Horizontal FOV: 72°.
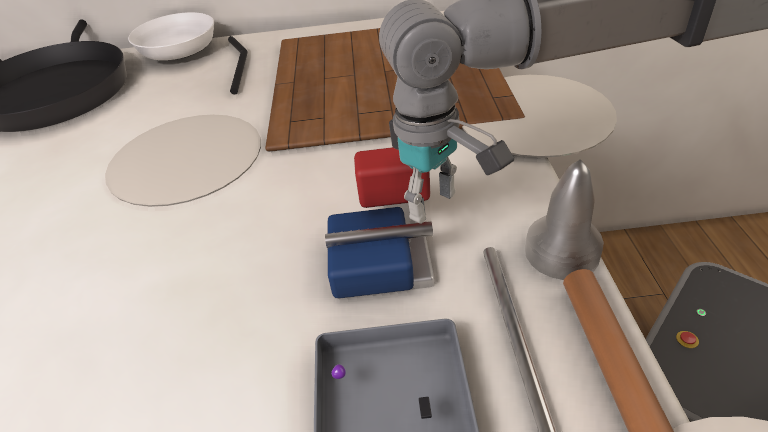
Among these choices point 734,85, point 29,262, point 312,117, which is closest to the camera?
point 29,262

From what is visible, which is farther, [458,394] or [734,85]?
[734,85]

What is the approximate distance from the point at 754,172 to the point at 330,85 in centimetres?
154.5

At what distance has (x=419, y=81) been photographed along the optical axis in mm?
491

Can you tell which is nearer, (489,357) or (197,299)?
(489,357)

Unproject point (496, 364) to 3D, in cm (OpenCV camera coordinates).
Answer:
(11.8, 15.6, 55.6)

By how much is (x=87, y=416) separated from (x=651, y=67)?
5.049ft

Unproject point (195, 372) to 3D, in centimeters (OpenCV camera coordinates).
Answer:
(-20.7, 17.2, 58.0)

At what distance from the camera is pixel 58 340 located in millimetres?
629

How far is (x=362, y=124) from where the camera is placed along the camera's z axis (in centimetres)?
90.5

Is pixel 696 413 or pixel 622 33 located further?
pixel 696 413

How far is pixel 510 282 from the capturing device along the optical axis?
63.6 centimetres

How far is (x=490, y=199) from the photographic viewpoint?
0.751 m

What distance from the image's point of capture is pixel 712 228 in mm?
1867

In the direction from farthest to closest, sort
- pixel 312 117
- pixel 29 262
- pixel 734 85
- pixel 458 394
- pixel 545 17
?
pixel 734 85 > pixel 312 117 > pixel 29 262 > pixel 458 394 > pixel 545 17

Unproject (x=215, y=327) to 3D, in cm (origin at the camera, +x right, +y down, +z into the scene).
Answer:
(-19.9, 13.2, 62.4)

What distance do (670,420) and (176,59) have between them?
1.159 metres

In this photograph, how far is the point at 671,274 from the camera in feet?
5.679

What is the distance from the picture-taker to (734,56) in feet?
4.845

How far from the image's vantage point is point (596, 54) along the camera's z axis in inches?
56.63

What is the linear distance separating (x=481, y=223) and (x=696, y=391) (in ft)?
2.589

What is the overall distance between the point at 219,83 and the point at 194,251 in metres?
0.497

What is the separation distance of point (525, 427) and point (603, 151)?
4.415 feet
